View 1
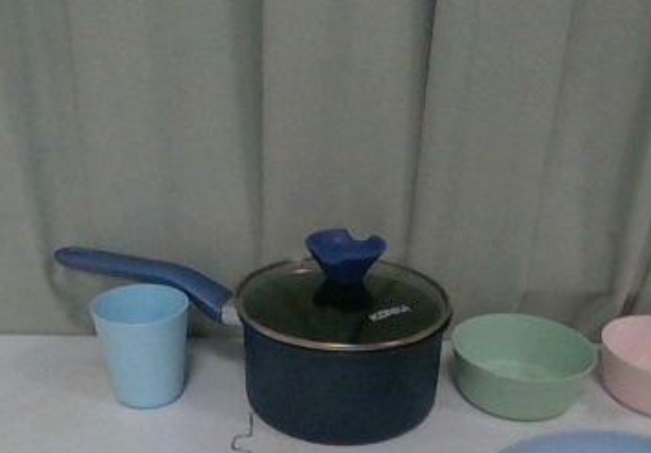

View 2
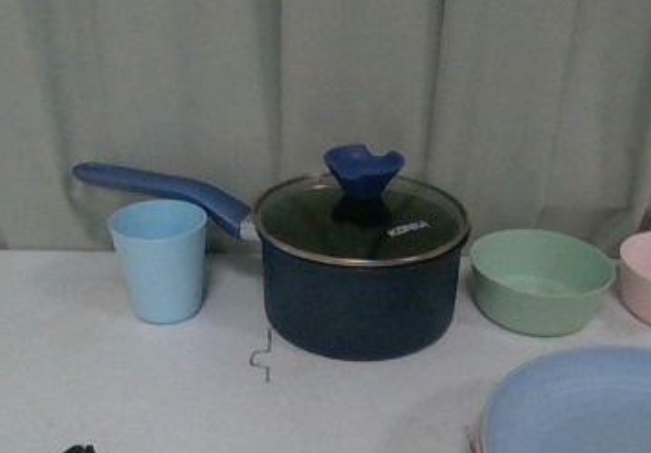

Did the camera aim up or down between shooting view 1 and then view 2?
down
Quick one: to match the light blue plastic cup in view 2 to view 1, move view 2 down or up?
down
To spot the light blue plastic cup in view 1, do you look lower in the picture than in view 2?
yes
